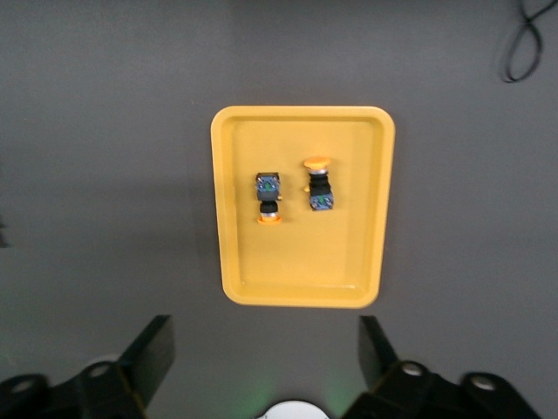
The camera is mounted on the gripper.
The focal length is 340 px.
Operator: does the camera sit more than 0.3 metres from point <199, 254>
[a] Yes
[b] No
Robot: [a] Yes
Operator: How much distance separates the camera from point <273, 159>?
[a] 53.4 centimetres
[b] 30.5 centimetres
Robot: [a] 53.4 centimetres
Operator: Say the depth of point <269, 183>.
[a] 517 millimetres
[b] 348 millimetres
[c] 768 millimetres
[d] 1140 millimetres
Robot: [a] 517 millimetres
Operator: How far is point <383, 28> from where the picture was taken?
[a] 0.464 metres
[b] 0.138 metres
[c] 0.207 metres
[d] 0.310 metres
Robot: [a] 0.464 metres
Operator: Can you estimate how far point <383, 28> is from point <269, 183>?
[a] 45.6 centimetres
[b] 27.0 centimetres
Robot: [b] 27.0 centimetres
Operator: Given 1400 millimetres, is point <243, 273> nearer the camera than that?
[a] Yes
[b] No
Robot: [a] Yes
